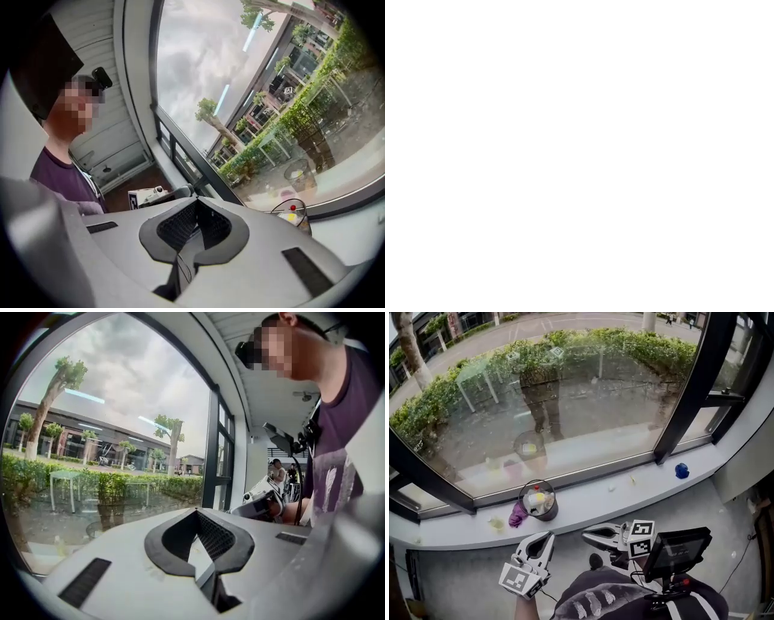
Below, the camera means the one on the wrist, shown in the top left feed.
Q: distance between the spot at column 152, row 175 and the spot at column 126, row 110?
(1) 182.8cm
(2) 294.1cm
1
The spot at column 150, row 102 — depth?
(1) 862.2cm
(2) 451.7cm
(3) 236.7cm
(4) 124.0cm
4
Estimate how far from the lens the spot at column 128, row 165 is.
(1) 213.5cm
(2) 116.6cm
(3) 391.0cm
1
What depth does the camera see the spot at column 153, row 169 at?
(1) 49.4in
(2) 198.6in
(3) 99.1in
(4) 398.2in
3
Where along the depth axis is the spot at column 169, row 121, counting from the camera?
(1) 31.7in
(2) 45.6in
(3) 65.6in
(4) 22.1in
2
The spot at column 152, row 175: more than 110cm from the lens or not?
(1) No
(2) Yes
2
